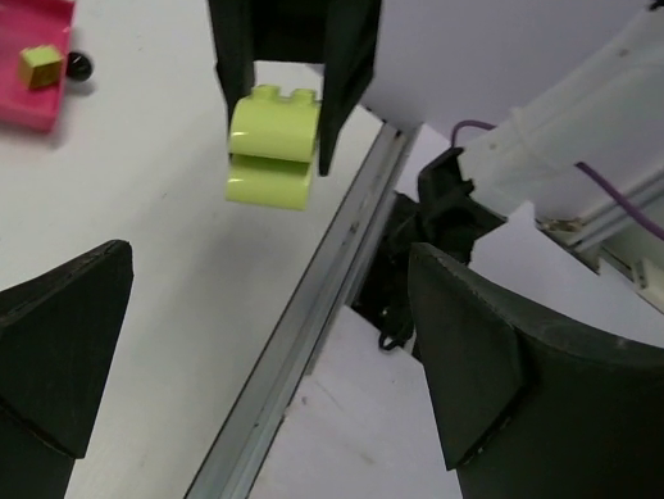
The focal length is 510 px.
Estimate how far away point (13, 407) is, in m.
0.09
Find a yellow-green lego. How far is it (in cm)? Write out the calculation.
Location: (42, 62)
Edge pixels: (41, 45), (41, 87)
Span in pixels = 87 - 45 = 42 px
Physical span ~ 3.9 cm
Depth = focal length * physical span / span in pixels = 510 * 3.9 / 42 = 47.4 cm
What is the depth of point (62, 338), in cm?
10.5
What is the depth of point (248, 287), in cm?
47.3
